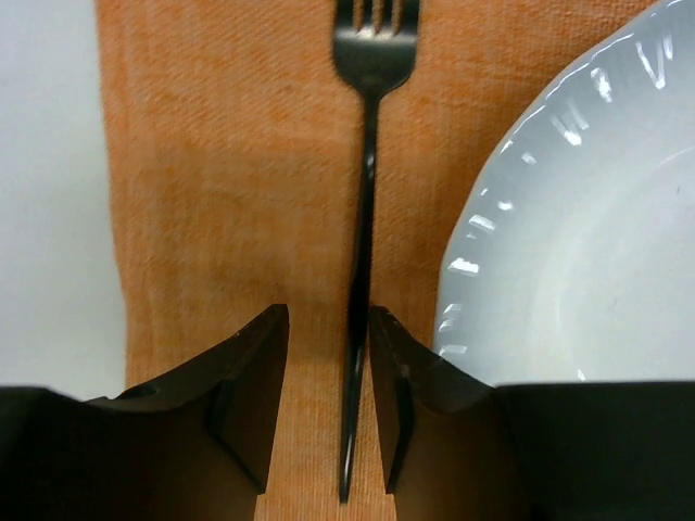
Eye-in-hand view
* **the orange placemat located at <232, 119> lateral offset from the fingertips (inches):** left by 1.3
* **lateral correction for the white plate located at <568, 277> (inches):** right by 2.9
* **L/R of the dark fork w.r.t. gripper:** right
